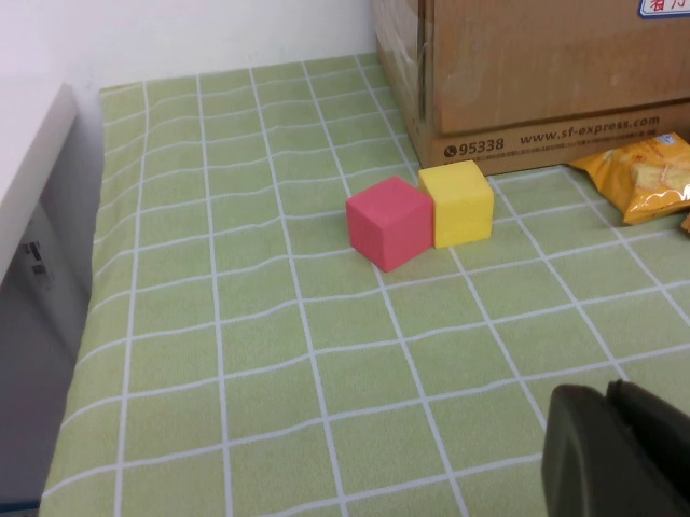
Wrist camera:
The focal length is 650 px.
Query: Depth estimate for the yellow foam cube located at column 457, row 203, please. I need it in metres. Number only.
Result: 0.385
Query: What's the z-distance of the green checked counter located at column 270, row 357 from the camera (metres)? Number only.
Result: 0.351
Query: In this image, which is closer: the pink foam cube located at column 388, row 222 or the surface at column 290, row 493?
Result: surface at column 290, row 493
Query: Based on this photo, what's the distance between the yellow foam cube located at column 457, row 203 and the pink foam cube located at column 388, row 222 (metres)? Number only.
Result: 0.045
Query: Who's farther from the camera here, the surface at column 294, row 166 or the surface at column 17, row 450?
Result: surface at column 17, row 450
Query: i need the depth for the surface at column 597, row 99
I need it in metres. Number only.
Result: 0.417
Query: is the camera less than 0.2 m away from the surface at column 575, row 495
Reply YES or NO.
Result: YES
